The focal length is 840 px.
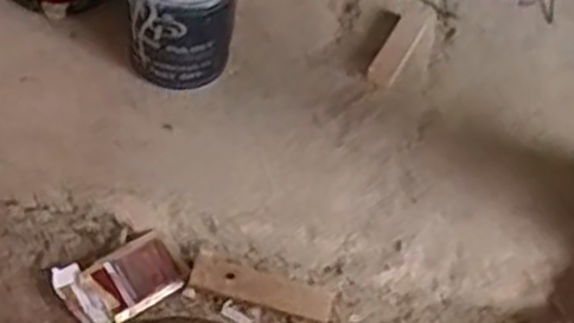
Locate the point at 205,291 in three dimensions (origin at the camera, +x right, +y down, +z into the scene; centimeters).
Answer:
(-7.7, 12.3, 78.8)

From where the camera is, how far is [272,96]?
901mm

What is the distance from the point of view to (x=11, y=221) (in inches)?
31.81

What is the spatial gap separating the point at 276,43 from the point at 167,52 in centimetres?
15.6

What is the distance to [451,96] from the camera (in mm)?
924

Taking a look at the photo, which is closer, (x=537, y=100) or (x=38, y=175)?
(x=38, y=175)

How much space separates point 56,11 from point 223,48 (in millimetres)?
198

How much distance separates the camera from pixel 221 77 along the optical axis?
0.90m

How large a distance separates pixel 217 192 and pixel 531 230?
30.9cm

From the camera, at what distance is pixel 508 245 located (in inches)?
32.97

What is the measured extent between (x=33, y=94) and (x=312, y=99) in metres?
0.29

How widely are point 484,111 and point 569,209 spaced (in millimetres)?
133

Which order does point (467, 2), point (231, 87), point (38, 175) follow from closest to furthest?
point (38, 175)
point (231, 87)
point (467, 2)

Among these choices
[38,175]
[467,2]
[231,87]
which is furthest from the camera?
[467,2]

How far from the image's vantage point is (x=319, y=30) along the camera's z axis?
3.144 ft

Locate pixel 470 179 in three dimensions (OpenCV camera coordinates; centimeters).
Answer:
(18.1, 1.9, 86.8)

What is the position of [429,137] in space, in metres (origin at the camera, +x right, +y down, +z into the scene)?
(0.144, -0.024, 0.890)

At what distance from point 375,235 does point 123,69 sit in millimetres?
319

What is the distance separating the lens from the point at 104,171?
2.638 feet

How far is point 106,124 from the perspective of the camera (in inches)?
32.67

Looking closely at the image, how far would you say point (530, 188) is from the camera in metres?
0.87
